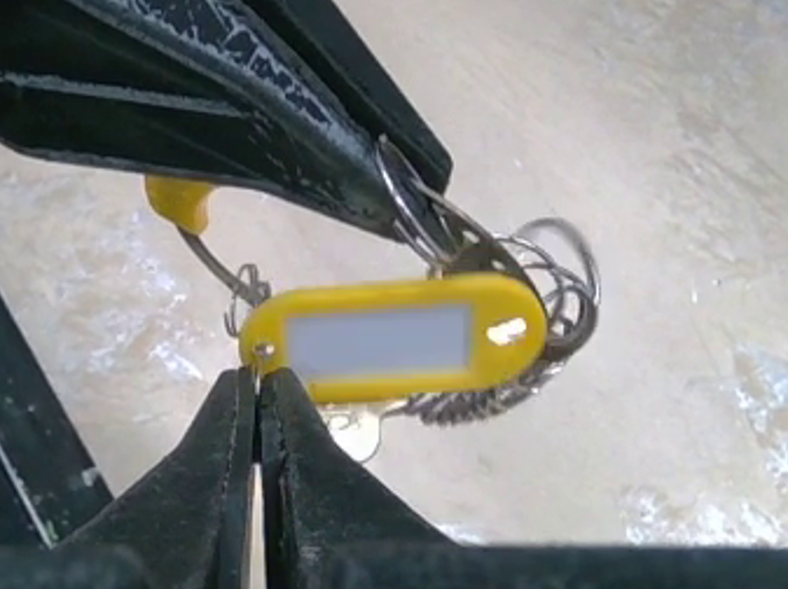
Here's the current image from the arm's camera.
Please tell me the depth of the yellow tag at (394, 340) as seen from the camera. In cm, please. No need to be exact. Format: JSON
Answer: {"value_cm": 15}
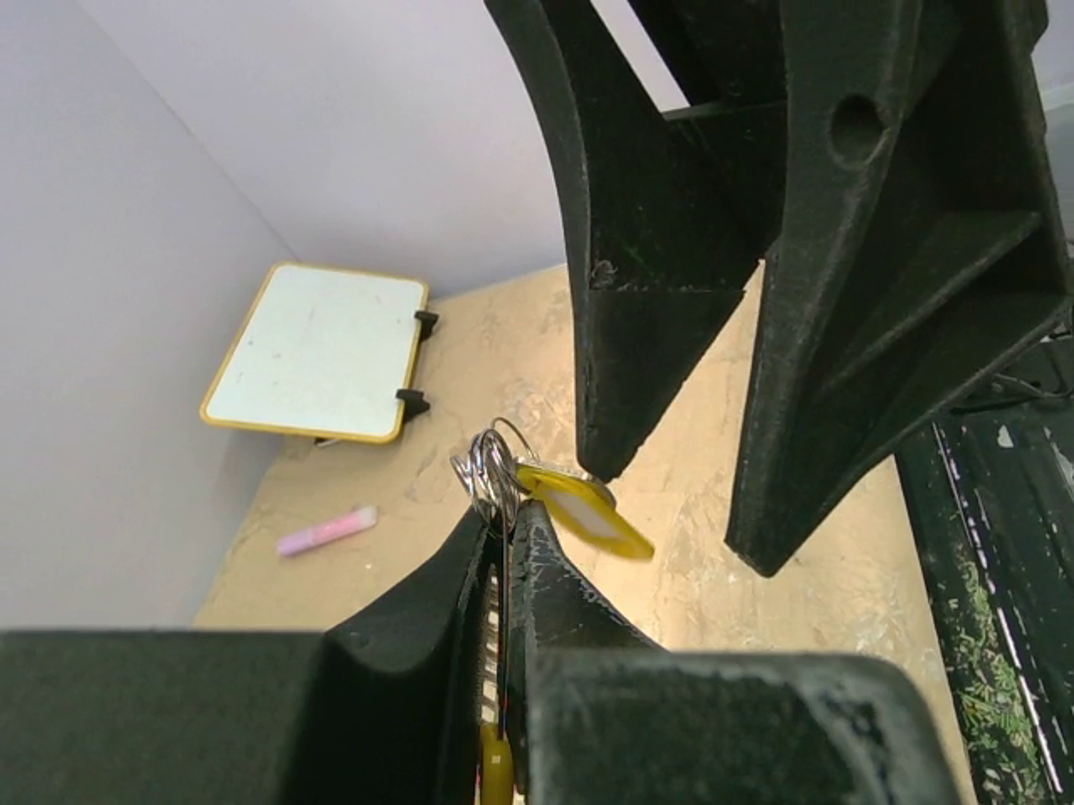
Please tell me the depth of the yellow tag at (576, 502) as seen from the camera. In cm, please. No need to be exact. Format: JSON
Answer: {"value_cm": 15}
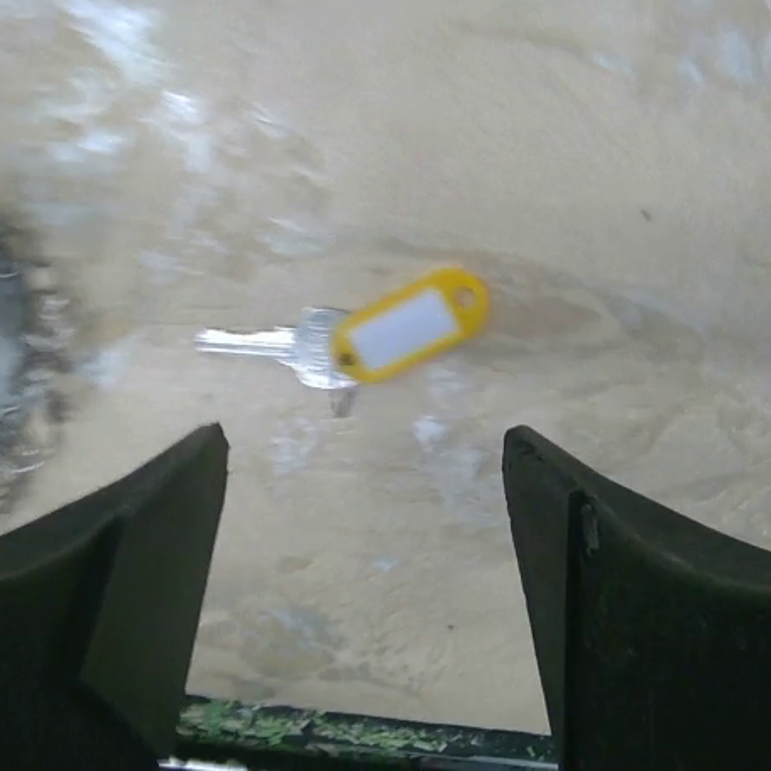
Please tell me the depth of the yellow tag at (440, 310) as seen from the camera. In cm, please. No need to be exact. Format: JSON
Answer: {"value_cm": 19}
